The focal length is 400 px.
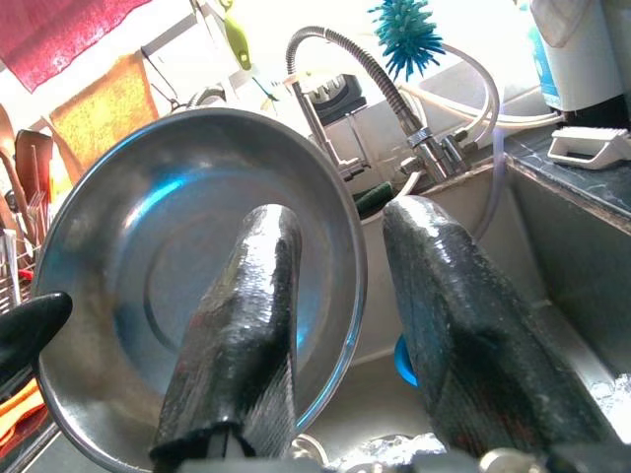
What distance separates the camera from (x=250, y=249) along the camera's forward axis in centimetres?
7.0

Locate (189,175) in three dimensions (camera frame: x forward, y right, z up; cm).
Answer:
(24.2, -7.9, 3.2)

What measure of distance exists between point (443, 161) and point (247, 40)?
29.9cm

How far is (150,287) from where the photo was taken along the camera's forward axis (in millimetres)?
241

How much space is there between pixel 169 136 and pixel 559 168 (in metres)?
0.332

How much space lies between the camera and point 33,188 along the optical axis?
61.1 centimetres

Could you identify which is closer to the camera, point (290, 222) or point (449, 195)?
point (290, 222)

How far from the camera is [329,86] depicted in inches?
21.63

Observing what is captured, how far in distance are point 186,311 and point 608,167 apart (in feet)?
1.095

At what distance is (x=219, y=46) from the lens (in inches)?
20.54

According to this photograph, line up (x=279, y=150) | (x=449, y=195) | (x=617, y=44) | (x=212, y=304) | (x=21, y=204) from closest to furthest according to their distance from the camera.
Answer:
(x=212, y=304), (x=279, y=150), (x=617, y=44), (x=449, y=195), (x=21, y=204)

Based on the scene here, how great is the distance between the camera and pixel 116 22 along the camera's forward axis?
0.558 metres

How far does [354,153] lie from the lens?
53.9cm

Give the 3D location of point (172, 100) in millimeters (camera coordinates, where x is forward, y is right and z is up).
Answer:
(601, -224, 198)

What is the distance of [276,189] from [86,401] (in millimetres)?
152

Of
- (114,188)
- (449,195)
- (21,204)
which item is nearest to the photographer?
(114,188)

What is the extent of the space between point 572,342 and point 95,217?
1.626 ft

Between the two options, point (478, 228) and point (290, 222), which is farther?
point (478, 228)

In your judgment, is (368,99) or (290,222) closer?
(290,222)

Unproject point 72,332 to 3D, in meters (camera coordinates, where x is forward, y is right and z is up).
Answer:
(0.220, -0.141, -0.061)

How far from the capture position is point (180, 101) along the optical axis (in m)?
0.604

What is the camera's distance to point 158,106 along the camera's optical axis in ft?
1.987

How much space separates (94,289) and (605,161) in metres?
0.384
